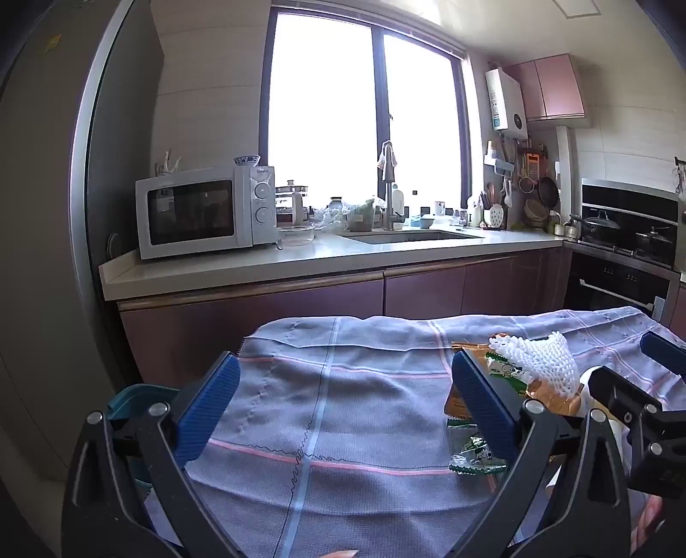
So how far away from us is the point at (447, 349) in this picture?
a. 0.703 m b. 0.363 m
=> b.
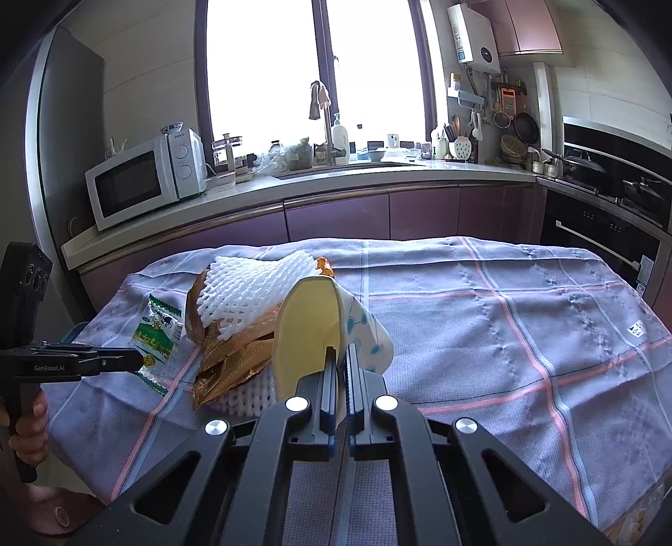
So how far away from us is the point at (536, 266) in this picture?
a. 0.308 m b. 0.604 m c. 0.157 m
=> a.
